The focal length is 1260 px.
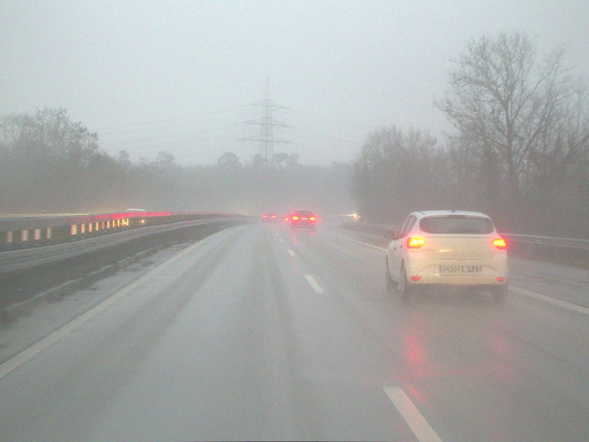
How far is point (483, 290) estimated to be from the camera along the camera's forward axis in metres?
19.3

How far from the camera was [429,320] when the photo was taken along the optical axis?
19351 millimetres

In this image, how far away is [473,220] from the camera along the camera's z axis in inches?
764

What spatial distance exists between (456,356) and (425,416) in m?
10.0

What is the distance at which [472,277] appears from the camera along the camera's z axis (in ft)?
63.3

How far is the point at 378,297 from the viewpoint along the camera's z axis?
19381 millimetres

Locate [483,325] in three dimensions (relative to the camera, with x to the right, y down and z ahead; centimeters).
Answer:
(290, 160, 1941)

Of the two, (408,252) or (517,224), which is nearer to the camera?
(517,224)

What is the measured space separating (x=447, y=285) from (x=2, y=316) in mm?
7079

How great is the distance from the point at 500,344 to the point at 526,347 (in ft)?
1.31

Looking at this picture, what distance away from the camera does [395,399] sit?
9886 millimetres

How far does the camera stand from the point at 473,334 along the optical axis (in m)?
19.3

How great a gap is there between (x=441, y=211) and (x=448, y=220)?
0.19 m

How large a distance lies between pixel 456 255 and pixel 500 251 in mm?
695

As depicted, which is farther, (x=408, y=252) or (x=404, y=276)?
(x=408, y=252)

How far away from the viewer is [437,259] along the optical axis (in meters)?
19.4

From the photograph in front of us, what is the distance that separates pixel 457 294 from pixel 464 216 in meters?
1.22

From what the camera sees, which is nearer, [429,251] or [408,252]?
[429,251]

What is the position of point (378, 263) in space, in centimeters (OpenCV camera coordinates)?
(130, 65, 1953)

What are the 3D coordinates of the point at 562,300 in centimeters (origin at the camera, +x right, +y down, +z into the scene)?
(407, 119, 1918)

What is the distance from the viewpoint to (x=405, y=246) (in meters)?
19.6
